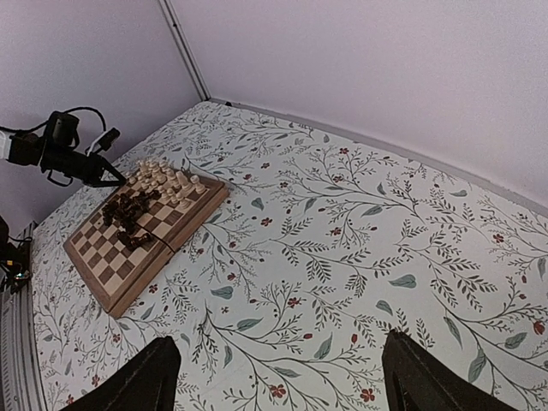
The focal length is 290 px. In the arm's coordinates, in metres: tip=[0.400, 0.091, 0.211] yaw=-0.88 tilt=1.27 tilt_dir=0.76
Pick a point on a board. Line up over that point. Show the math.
Board: pixel (116, 274)
Going straight down, the gripper lands at: (333, 409)
Gap right in the picture ≈ -0.310 m
Gap up in the picture ≈ 0.196 m
Picture right, in the arm's axes = (cos(yaw), sin(yaw)) = (cos(-0.88), sin(-0.88)) = (0.637, -0.771)
Picture up, in the arm's axes = (-sin(yaw), cos(yaw)) = (0.771, 0.637)
Move = gap right × picture right + gap up × picture up = -0.310 × (0.637, -0.771) + 0.196 × (0.771, 0.637) = (-0.046, 0.364) m
Target = tip + move = (0.400, 0.091) + (-0.046, 0.364) = (0.354, 0.455) m
Length of the move = √((-0.046)² + 0.364²) = 0.367 m
Already lined up (within 0.02 m)? 0.367 ≥ 0.02, so no
